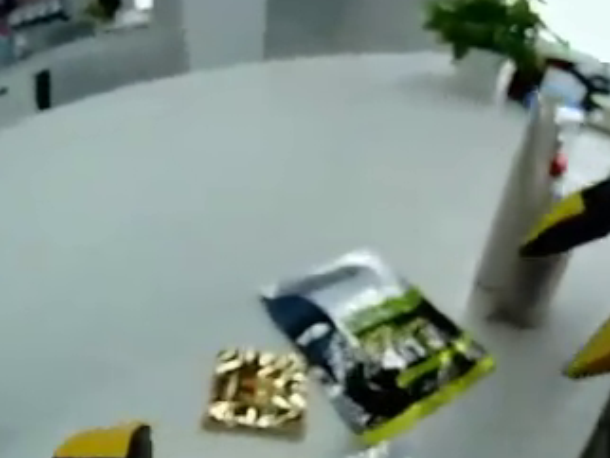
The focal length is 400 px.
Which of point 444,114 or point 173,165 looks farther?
point 444,114

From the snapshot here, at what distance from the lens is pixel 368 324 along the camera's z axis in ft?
0.95

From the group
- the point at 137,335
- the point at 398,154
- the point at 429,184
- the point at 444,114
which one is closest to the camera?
the point at 137,335

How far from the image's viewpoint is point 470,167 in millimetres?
548

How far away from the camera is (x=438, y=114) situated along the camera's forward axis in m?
0.77

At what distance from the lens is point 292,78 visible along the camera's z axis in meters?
0.96

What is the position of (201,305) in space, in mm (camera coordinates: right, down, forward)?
(-83, 59, 309)

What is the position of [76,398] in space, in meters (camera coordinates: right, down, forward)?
(-0.163, 0.111, 0.229)

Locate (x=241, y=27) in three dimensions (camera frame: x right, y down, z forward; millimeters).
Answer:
(-505, -1471, 2673)

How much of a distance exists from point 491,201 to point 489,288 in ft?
0.73

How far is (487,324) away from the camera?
0.948 feet

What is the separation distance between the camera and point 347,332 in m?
0.28

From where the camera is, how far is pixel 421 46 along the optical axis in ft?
8.07

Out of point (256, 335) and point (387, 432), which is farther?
point (256, 335)

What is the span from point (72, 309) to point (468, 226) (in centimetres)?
40.1

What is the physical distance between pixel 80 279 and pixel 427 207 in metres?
0.37

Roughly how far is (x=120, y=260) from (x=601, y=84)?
1534 mm

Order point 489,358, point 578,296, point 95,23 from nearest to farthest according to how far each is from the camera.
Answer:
point 489,358, point 578,296, point 95,23

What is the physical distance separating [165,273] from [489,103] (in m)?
0.89

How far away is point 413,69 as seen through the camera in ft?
3.98

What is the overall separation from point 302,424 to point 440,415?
88 millimetres

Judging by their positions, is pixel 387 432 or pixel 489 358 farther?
pixel 489 358

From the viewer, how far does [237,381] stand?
0.821ft
